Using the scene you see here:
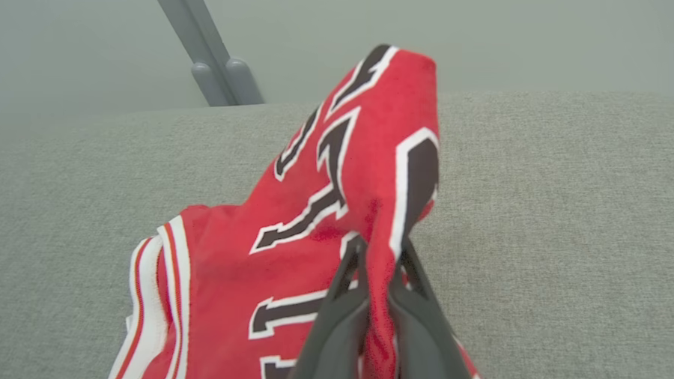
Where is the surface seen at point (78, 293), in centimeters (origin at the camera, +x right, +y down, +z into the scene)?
(-17.6, 7.1, 25.6)

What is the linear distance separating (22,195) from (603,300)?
0.459 metres

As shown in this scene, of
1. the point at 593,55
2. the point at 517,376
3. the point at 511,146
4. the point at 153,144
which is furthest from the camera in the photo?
the point at 593,55

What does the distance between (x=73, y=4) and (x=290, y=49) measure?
14.21 inches

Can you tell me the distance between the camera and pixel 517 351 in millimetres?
185

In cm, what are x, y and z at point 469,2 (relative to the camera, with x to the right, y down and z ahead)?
(20.1, -28.4, 56.1)

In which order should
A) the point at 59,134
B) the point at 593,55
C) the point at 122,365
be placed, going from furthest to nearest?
the point at 593,55 > the point at 59,134 > the point at 122,365

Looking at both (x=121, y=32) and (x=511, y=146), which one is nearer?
(x=511, y=146)

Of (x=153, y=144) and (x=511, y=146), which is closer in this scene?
(x=511, y=146)

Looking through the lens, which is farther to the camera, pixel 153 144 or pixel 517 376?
pixel 153 144

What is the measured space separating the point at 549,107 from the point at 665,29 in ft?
1.464

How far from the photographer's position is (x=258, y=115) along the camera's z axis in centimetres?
37.5

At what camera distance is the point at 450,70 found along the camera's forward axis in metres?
0.652

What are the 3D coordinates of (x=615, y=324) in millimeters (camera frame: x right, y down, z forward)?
(155, 75, 186)

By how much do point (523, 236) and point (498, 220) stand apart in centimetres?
1.9

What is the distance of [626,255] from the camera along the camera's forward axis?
210 mm

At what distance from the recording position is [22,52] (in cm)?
72.1

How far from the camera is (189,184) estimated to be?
309mm

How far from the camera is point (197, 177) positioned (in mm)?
313

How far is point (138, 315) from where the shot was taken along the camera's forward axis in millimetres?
217

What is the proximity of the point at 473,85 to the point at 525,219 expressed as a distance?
1.606 ft

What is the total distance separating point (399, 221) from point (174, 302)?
152 mm

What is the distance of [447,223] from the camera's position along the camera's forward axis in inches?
9.61
